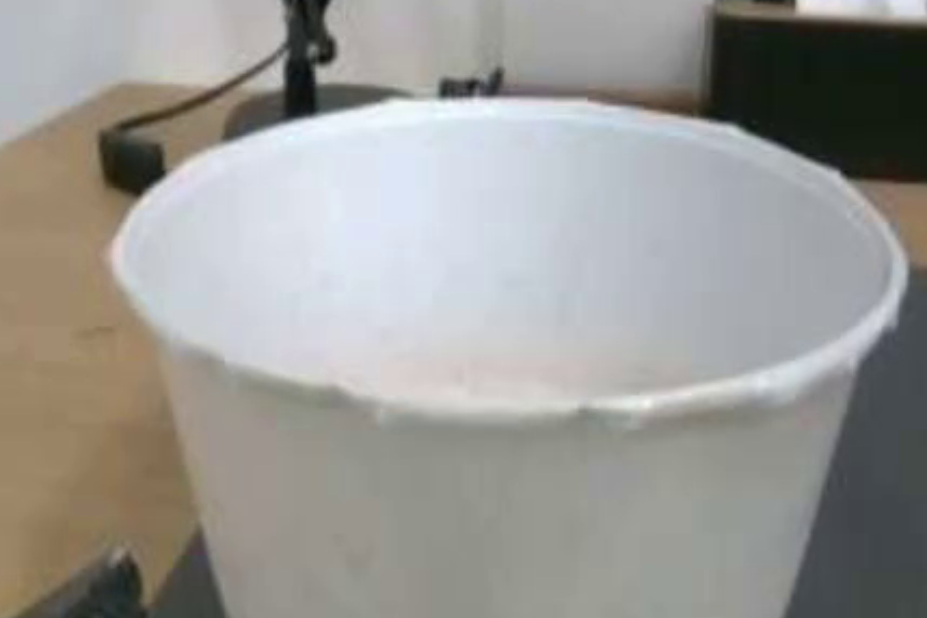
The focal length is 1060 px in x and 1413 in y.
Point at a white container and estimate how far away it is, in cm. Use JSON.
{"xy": [508, 364], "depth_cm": 45.0}
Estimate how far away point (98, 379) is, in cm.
46.1
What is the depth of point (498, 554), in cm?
24.8
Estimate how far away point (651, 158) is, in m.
0.421
